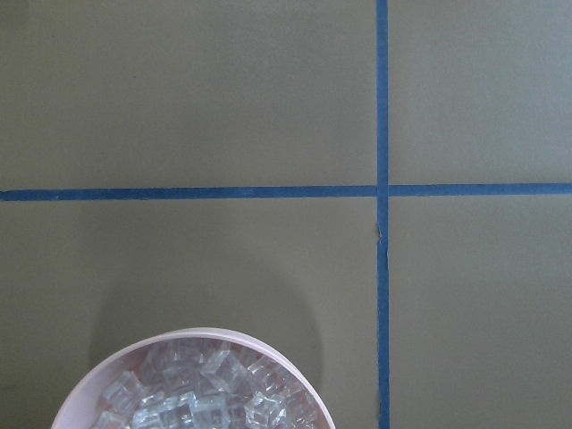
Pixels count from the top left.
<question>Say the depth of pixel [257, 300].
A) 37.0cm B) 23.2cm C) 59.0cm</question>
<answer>A</answer>
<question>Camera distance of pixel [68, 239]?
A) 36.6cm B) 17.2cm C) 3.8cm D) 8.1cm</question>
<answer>A</answer>
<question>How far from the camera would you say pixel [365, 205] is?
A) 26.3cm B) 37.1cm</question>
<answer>B</answer>
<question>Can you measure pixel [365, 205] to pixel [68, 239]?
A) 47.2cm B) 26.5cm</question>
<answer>B</answer>
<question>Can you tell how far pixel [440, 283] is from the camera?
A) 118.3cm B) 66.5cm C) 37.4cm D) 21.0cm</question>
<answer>C</answer>
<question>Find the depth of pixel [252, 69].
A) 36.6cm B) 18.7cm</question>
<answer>A</answer>
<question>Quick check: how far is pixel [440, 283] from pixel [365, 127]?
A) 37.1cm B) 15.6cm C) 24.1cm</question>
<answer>B</answer>
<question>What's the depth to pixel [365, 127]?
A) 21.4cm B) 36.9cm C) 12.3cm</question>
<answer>B</answer>
